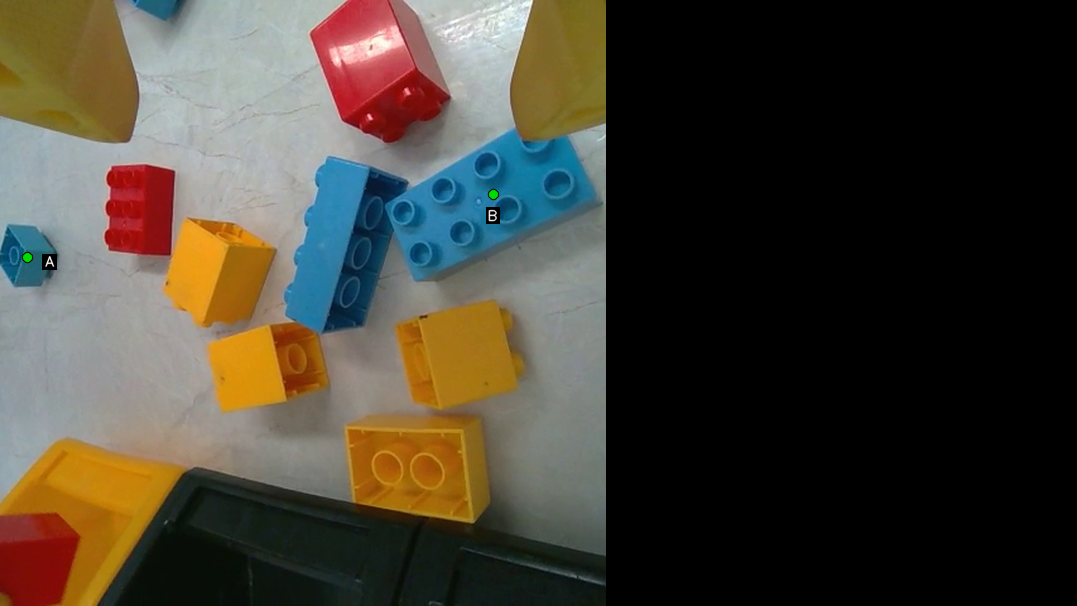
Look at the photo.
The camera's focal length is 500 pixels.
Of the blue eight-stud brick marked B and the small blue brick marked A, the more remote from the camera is the small blue brick.
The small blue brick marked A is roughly 4.0 centimetres across.
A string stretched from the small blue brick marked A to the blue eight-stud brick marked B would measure 30.9 centimetres.
